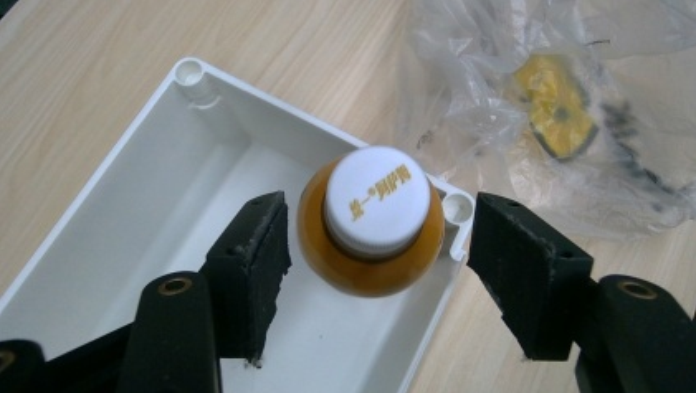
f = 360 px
Of the two, the spot at pixel (293,56) and the spot at pixel (215,101), the farther is the spot at pixel (293,56).
The depth at the spot at pixel (415,123) is 25 cm.
Measured from the camera, the spot at pixel (35,111) is 29 cm away.
Measured in 3D, the distance from the spot at pixel (214,215) to the spot at pixel (493,61) is 22 cm.
